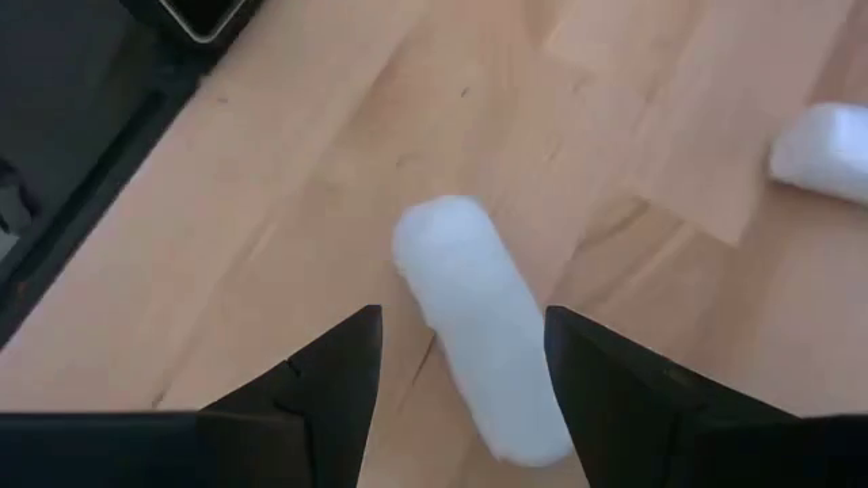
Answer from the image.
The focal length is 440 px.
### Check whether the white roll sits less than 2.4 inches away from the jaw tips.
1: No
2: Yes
2

